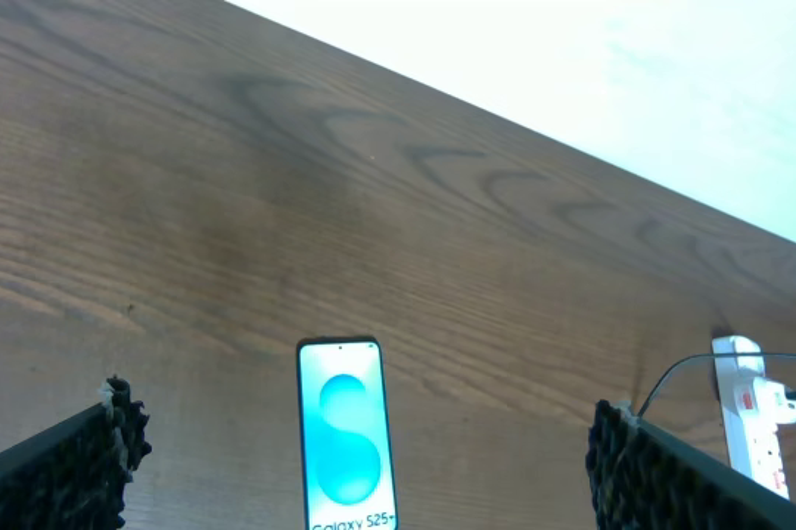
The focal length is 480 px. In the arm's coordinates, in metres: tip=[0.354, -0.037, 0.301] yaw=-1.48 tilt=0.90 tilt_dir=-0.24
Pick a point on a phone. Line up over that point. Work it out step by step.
Phone: at (351, 502)
Going straight down, the gripper lands at: (211, 448)
Offset right in the image ≈ 0.111 m
Offset up in the image ≈ -0.038 m
Image right, in the arm's axes = (cos(yaw), sin(yaw)) = (cos(-1.48), sin(-1.48)) = (0.091, -0.996)
Image up, in the arm's axes = (-sin(yaw), cos(yaw)) = (0.996, 0.091)
Move = offset right * image right + offset up * image up = 0.111 * (0.091, -0.996) + (-0.038) * (0.996, 0.091) = (-0.028, -0.114) m
New position = tip + move = (0.354, -0.037) + (-0.028, -0.114) = (0.326, -0.151) m
Distance to move = sqrt((-0.028)^2 + (-0.114)^2) = 0.117 m
Lined up to begin with (within 0.02 m)? 0.117 >= 0.02, so no
